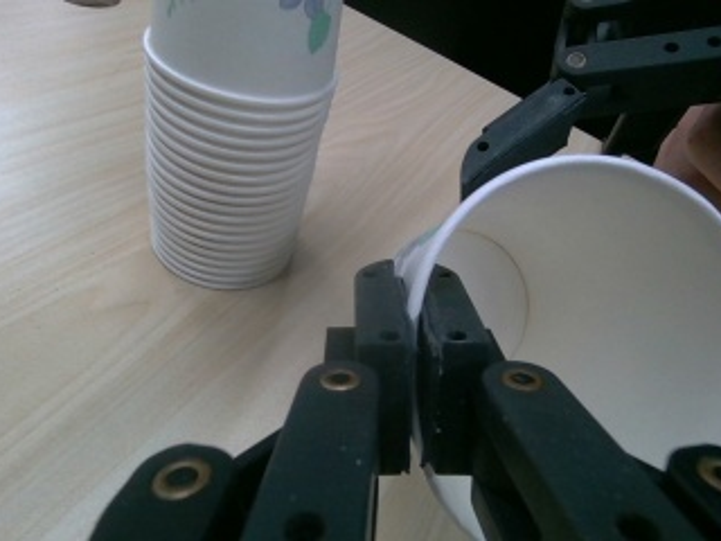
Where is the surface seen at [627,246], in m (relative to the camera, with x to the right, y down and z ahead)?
(0.056, -0.005, 0.103)

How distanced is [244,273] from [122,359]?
2.49 inches

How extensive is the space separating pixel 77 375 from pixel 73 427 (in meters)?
0.021

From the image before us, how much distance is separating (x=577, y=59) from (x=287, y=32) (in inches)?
3.45

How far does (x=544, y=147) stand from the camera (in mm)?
136

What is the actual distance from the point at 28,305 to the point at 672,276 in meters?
0.226

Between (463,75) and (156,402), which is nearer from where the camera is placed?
(156,402)

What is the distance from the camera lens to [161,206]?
210mm

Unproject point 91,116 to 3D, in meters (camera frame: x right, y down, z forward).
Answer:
(-0.164, -0.094, 0.294)

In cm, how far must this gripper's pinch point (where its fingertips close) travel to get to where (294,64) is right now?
9.7

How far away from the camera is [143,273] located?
8.95 inches

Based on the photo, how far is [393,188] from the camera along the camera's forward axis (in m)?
0.331

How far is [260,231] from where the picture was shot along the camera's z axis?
214 mm

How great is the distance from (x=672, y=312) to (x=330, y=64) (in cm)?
13.8

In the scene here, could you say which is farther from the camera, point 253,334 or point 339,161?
point 339,161

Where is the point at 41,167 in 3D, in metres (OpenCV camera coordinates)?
(-0.168, -0.054, 0.255)

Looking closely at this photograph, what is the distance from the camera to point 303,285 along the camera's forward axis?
0.249 meters

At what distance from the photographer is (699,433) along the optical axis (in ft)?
0.295

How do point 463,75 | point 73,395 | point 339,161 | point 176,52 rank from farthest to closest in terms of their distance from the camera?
point 463,75, point 339,161, point 73,395, point 176,52

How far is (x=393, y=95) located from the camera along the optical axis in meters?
0.426

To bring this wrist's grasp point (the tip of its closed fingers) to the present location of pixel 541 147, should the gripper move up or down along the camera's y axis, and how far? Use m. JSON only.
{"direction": "up", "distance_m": 0.042}

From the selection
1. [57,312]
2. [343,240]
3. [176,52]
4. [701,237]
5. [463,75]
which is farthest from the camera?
[463,75]

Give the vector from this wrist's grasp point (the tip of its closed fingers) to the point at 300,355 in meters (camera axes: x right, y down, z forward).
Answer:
(-0.036, 0.031, 0.108)

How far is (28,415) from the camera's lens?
6.79 inches

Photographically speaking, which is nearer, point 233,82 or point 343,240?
point 233,82

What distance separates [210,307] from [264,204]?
0.058 metres

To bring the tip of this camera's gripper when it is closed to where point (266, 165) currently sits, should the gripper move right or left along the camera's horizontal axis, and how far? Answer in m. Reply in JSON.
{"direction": "left", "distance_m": 0.045}
